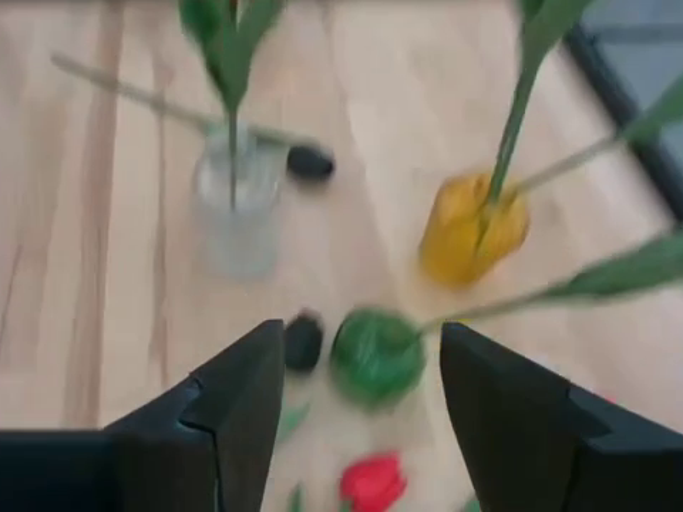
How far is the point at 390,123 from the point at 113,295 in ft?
1.030

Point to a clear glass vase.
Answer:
(238,191)

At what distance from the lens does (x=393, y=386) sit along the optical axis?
29.9 cm

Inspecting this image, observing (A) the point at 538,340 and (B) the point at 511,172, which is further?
(B) the point at 511,172

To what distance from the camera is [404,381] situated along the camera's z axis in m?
0.299

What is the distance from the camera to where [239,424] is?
0.065m

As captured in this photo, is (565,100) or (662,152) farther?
(565,100)

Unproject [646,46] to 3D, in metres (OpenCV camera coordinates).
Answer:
(1.360, -0.937, 2.094)

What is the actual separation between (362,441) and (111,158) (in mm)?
331

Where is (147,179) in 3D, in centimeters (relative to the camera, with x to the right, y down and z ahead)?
(-17.7, -6.9, 41.0)

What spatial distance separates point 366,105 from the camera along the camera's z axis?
19.30 inches

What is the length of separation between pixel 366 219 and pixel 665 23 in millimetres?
2550

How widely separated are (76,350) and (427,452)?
0.265 metres

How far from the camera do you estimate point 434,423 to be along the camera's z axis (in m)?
0.337

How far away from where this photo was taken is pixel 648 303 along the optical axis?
41.1 centimetres

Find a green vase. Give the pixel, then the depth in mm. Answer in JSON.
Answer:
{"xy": [376, 354], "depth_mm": 293}

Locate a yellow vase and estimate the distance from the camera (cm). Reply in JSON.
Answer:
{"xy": [471, 226], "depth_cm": 33.2}

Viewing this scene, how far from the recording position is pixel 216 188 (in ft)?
0.964

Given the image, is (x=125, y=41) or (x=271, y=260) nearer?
(x=271, y=260)

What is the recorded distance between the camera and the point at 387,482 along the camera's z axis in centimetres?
29.1
